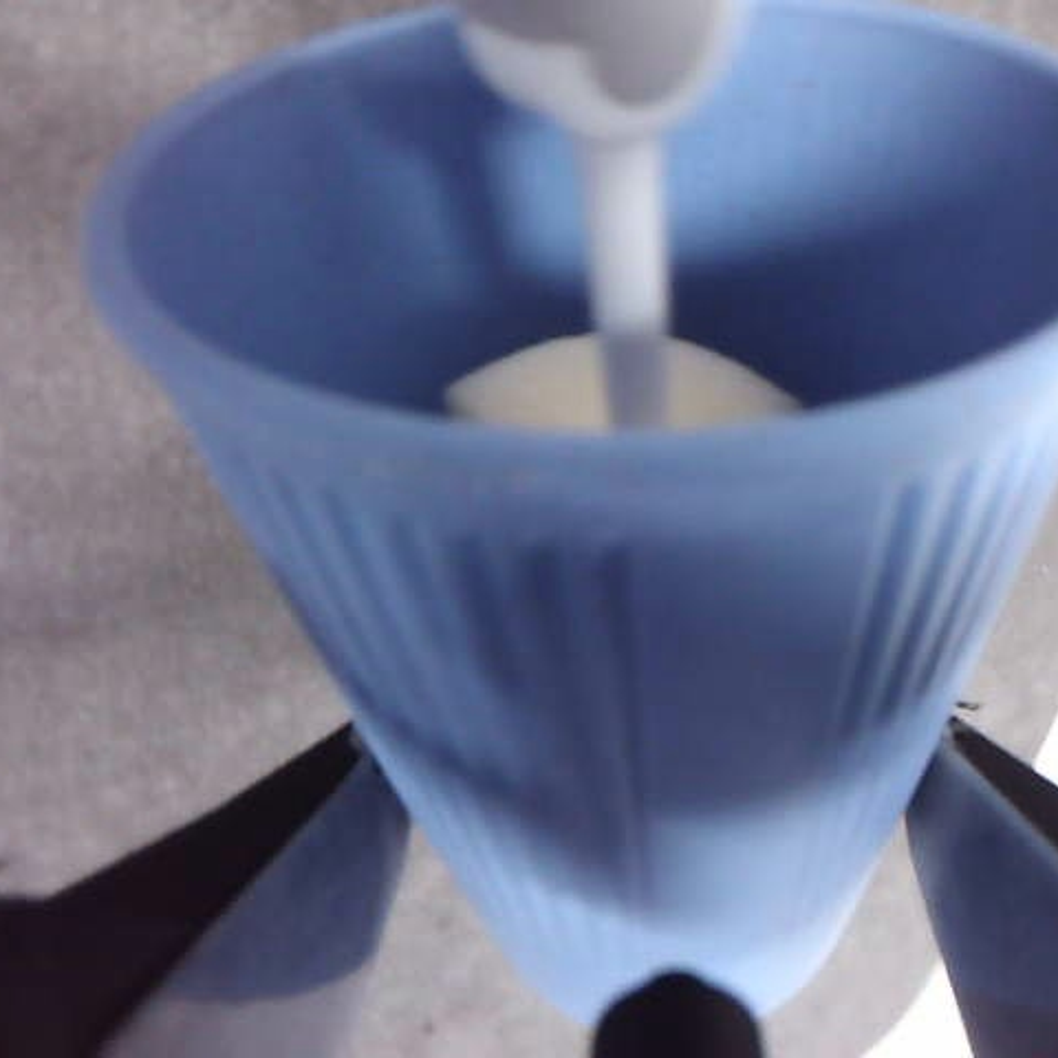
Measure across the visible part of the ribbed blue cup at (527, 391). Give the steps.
Actual size ≈ 7.7 cm
Opposite edges: (106, 178), (989, 625)
Size in the image = √((989 - 106)² + (625 - 178)²) = 990 px
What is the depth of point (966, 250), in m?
0.10
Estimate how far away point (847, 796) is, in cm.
9.0
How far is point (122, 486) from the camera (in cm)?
18.9
